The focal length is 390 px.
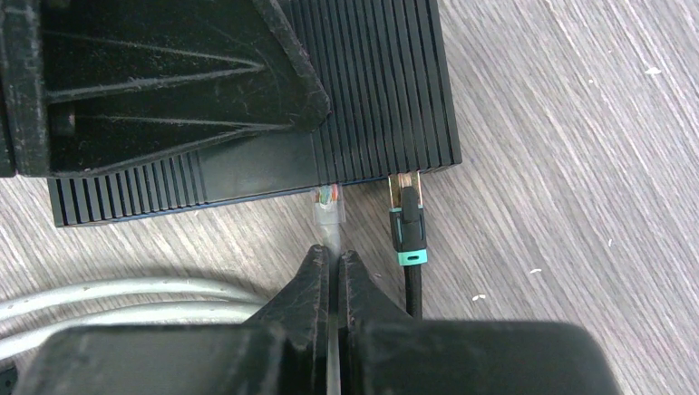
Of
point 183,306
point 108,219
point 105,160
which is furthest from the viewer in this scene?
point 183,306

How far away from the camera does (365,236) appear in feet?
0.53

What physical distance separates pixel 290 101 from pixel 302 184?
3.0cm

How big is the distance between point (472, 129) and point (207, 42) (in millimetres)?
114

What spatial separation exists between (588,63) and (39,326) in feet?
0.82

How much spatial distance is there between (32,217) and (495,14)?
205 millimetres

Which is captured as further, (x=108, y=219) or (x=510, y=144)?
(x=510, y=144)

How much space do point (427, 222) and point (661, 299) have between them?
0.11 metres

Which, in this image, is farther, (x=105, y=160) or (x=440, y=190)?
(x=440, y=190)

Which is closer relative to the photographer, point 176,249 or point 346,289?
point 346,289

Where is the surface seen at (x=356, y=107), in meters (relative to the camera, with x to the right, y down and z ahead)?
(0.002, -0.030, 0.133)

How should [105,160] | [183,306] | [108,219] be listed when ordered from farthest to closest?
[183,306] → [108,219] → [105,160]

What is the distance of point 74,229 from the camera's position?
15.3 centimetres

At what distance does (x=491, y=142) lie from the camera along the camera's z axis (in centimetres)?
16.5

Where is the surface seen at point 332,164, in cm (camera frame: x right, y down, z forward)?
(-0.6, -1.1, 13.3)

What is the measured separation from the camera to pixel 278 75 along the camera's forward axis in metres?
0.10

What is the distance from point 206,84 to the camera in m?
0.10

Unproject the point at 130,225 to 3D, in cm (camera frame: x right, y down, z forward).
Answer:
(-8.8, 1.1, 15.4)

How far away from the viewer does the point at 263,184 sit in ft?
0.43

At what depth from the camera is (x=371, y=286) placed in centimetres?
10.1

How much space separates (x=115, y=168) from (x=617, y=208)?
187mm

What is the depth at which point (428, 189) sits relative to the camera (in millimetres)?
163

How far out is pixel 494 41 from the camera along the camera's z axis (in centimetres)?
16.6
